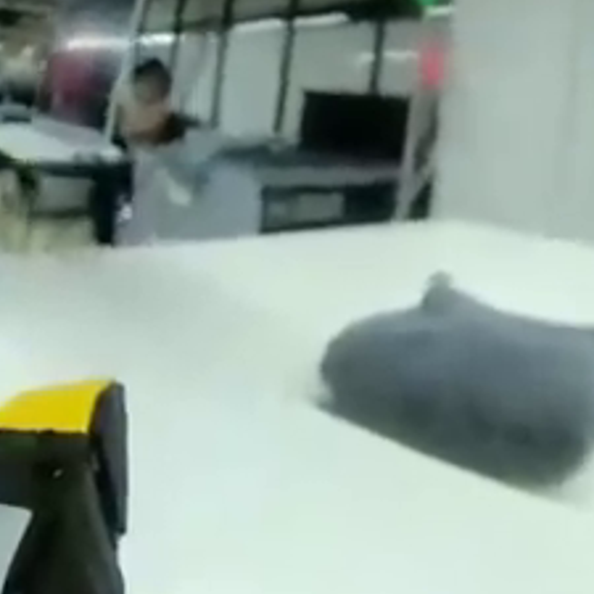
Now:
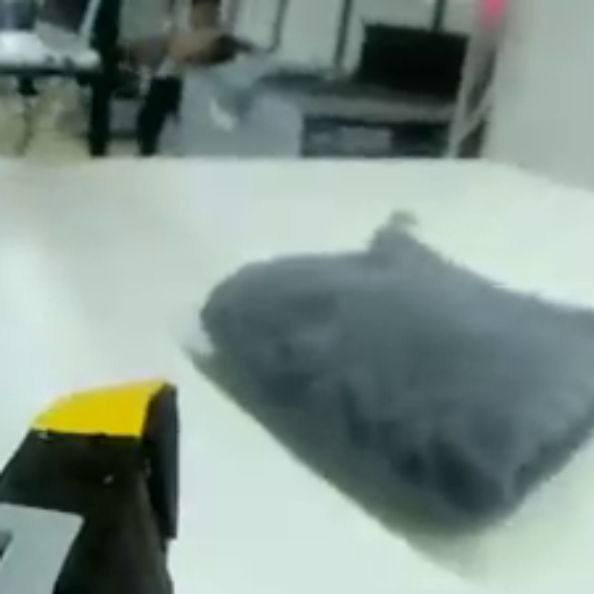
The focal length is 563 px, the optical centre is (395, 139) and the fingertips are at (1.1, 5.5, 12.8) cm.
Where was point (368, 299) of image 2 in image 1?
[447, 335]
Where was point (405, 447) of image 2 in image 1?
[512, 438]
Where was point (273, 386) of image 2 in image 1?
[402, 409]
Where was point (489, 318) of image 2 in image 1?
[533, 339]
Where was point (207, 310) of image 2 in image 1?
[326, 363]
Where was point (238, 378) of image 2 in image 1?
[365, 409]
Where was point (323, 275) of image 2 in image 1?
[405, 324]
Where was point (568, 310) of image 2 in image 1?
[585, 328]
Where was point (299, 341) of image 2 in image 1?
[412, 371]
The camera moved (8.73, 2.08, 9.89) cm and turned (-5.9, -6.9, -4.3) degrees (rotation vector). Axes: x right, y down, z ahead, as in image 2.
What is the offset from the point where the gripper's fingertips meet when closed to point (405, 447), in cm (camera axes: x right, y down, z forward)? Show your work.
In image 1: (512, 438)
Lens distortion: too large to triangulate
Estimated depth ≈ 20.1 cm
Right of the camera ≈ 0.4 cm
Down from the camera ≈ 12.3 cm
Offset = (right, down, depth) - fingertips = (0.4, 12.3, 20.1) - (1.1, 5.5, 12.8) = (-0.7, 6.8, 7.3) cm
Between the fingers? no
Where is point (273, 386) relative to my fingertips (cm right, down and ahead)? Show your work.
In image 1: (402, 409)
Lens distortion: significant, but it mostly cancels in the depth
Without the rotation = (402, 409) rotated by (5.9, 6.9, 4.3) degrees = (451, 345)
Parallax in x = 451 - 273 = 178 px
Pixels from centre = 451 - 395 = 56 px
Depth = (focal length · move right - pixels from centre · move ahead) / parallax = (563 · 8.73 - 56 · 9.89) / 178 = (4914.99 - 553.84) / 178 = 4361.15 / 178 = 24.5 cm
Right of the camera ≈ -5.8 cm
Down from the camera ≈ 11.8 cm
Offset = (right, down, depth) - fingertips = (-5.8, 11.8, 24.5) - (1.1, 5.5, 12.8) = (-6.9, 6.3, 11.7) cm
Between the fingers? no
